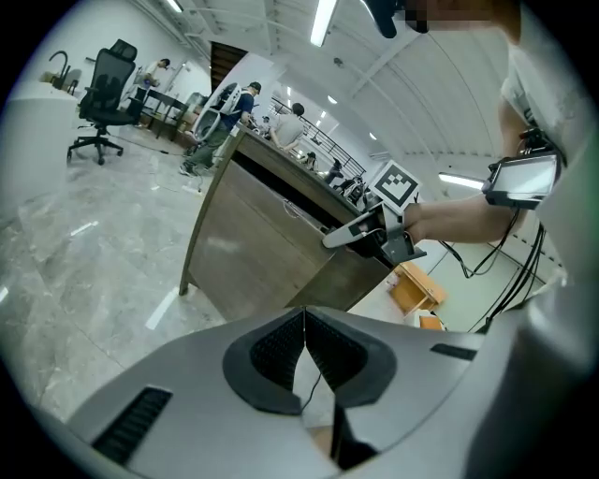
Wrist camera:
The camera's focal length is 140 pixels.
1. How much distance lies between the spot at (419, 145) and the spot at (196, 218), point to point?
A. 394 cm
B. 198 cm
A. 394 cm
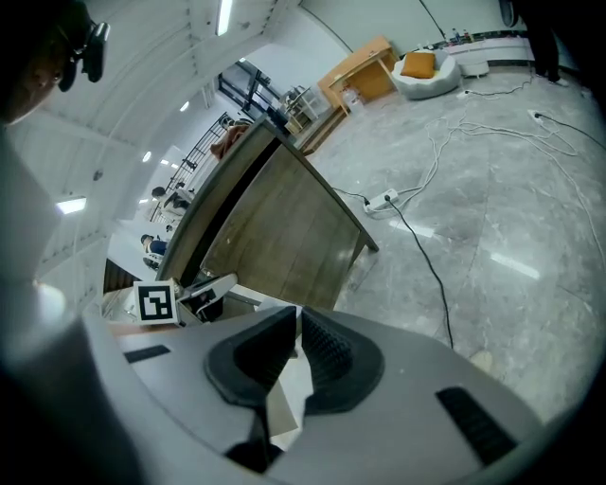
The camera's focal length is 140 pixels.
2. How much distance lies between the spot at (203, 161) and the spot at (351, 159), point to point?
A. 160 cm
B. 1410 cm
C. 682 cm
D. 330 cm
C. 682 cm
